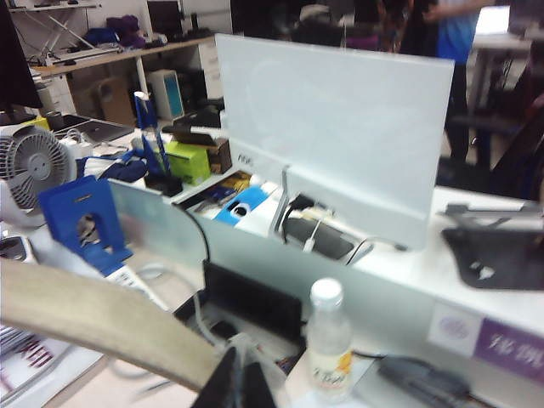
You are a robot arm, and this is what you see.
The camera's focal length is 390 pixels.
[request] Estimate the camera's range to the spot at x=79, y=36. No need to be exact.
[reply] 380cm.
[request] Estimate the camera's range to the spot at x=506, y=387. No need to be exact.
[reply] 53cm.
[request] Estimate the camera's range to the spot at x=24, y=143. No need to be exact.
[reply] 89cm.
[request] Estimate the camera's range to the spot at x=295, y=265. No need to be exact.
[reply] 67cm.
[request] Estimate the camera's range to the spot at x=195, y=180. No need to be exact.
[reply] 106cm.
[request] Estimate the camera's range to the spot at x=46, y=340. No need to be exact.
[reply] 68cm.
